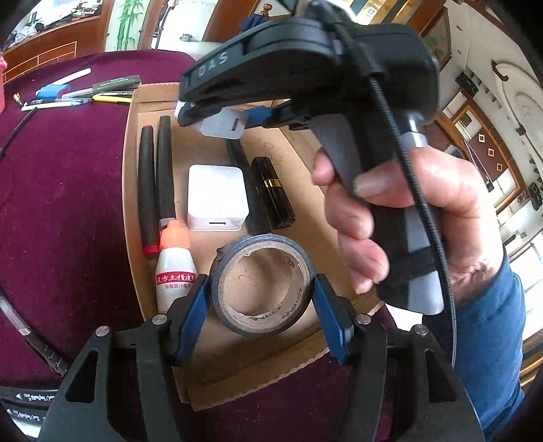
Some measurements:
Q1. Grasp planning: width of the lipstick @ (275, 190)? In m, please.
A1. About 0.023 meters

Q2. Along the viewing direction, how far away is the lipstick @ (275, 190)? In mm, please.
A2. About 184 millimeters

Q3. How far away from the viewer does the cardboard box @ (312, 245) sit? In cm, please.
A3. About 19.2 centimeters

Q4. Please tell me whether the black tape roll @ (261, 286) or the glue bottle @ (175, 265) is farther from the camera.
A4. The black tape roll

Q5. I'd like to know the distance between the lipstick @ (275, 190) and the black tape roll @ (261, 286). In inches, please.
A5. About 3.3 inches

